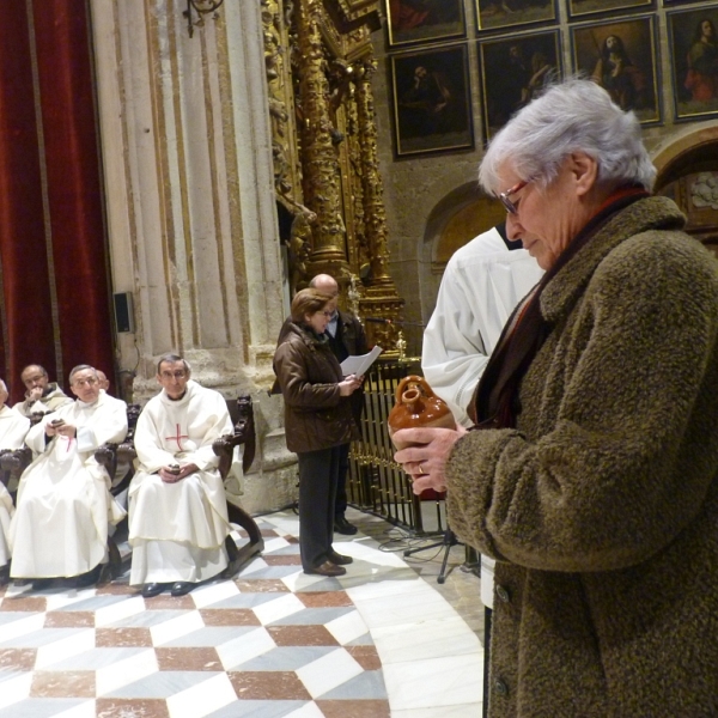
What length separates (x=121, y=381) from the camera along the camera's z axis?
7.07 m

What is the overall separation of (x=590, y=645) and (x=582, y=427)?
0.32m

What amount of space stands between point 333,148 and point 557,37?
6556 millimetres

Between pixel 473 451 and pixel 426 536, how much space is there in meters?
4.65

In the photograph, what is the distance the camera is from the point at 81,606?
15.1ft

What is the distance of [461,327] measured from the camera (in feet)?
7.11

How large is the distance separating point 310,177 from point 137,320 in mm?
3108

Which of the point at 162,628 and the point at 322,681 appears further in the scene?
the point at 162,628

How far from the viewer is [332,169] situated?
9.17m

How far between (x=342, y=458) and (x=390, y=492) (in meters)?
0.70

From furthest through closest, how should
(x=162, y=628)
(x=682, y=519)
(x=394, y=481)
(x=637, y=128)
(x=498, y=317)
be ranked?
1. (x=394, y=481)
2. (x=162, y=628)
3. (x=498, y=317)
4. (x=637, y=128)
5. (x=682, y=519)

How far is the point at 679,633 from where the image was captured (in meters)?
1.07

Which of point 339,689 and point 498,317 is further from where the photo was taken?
point 339,689

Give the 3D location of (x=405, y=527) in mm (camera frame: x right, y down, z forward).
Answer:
(336, 1227, 5977)

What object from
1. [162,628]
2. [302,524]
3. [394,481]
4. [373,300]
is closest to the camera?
[162,628]

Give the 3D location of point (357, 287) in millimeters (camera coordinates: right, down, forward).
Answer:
(-22, -867, 9969)

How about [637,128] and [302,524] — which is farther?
[302,524]

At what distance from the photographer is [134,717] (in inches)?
122

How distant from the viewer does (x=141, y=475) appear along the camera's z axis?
16.5 ft

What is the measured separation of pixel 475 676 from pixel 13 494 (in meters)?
3.82

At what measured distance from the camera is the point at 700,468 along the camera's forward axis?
1062mm

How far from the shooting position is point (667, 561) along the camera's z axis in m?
1.09

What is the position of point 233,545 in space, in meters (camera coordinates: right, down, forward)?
(-0.79, 1.18, 5.17)
